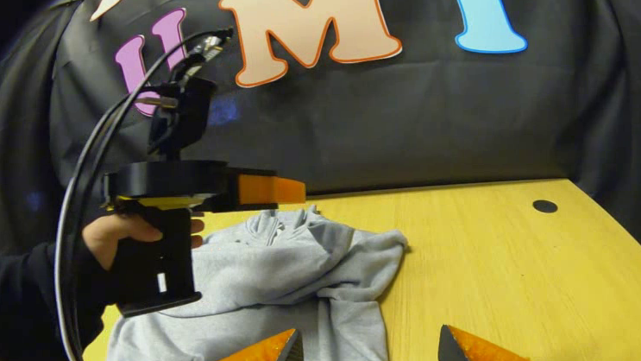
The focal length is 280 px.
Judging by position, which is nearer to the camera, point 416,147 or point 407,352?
point 407,352

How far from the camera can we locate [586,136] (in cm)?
42.7

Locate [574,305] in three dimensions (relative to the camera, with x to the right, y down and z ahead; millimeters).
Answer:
(299, 159, 190)

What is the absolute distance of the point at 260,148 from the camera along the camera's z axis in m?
0.670

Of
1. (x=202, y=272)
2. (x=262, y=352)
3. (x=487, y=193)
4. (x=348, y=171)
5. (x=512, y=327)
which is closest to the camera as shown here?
(x=262, y=352)

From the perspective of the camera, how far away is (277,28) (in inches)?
20.58

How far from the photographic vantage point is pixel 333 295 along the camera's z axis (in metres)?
0.304

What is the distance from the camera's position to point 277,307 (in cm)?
33.3

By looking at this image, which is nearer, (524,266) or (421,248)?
(524,266)

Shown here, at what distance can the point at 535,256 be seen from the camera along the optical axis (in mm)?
297

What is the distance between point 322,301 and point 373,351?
0.336ft

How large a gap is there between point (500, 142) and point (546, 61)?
25.9 centimetres

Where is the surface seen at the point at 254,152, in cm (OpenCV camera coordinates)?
(-16.6, -8.2, 68.0)

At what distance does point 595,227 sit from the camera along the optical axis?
0.293 meters

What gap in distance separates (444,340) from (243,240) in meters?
0.455

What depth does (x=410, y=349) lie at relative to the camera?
0.227 meters

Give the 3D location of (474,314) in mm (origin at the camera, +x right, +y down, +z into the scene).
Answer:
(174, 172, 244)

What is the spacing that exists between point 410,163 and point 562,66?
1.540 feet

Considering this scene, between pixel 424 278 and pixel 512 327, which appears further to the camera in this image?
pixel 424 278

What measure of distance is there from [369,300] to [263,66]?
568 mm

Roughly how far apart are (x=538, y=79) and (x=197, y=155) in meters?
0.872

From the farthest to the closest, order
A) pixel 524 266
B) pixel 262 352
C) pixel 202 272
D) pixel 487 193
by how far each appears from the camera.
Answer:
pixel 487 193 > pixel 202 272 > pixel 524 266 > pixel 262 352

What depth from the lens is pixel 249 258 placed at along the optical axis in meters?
0.397
